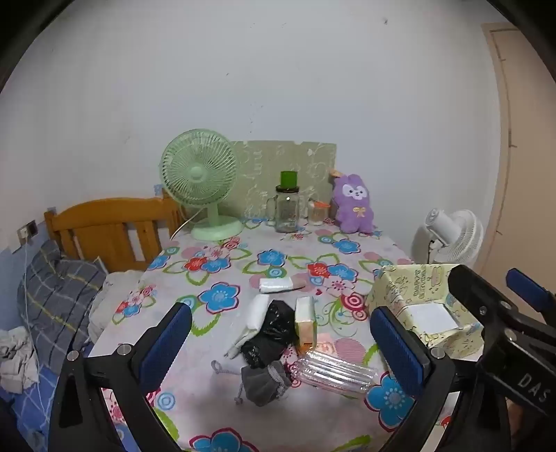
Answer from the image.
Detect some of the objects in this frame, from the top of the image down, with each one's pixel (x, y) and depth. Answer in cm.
1. green electric fan: [198, 168]; 48.3 cm
2. purple plush toy: [354, 213]; 66.3 cm
3. white electric fan: [460, 233]; 64.9 cm
4. white plastic roll: [267, 285]; 40.8 cm
5. yellow patterned box: [397, 288]; 32.6 cm
6. white plastic roll: [255, 315]; 25.3 cm
7. small orange box: [305, 323]; 24.4 cm
8. black plastic bag: [277, 331]; 26.6 cm
9. clear plastic packet: [316, 368]; 23.5 cm
10. gray drawstring pouch: [261, 386]; 20.9 cm

